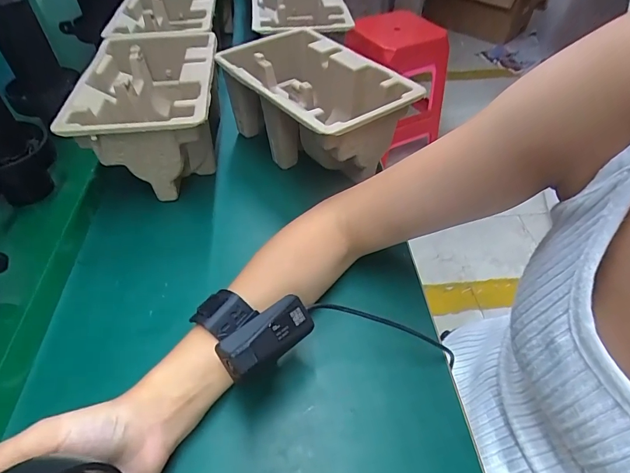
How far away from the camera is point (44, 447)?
21.0 cm

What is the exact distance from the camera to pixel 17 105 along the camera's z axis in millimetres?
500

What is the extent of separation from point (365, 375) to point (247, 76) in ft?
1.118

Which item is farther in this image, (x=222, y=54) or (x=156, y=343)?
(x=222, y=54)

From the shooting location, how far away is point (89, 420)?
22.9 centimetres

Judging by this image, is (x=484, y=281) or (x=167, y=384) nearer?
(x=167, y=384)

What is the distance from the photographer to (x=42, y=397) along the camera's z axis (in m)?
0.312

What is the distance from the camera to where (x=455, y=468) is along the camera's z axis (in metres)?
0.278

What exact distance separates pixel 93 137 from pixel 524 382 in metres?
0.452

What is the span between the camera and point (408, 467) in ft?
0.925

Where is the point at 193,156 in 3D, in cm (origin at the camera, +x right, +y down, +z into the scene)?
(-13.8, -9.1, 44.3)

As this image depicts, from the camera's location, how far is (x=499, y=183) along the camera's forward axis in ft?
0.899

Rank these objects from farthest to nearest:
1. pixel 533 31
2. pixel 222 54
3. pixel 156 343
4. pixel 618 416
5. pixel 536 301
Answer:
pixel 533 31, pixel 222 54, pixel 156 343, pixel 536 301, pixel 618 416

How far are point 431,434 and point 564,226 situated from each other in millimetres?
178

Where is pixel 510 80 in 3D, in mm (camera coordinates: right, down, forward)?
(1022, -817, 2030)

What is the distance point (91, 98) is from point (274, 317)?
0.320m

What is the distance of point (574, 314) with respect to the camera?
22.5 cm

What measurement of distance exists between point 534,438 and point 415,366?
107 millimetres

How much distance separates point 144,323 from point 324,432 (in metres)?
0.186

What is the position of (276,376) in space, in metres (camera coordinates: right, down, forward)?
(-0.032, 0.115, 0.319)

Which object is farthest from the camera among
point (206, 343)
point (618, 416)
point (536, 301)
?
point (206, 343)

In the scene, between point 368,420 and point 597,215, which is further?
point 368,420

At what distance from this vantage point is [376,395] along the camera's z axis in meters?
0.313
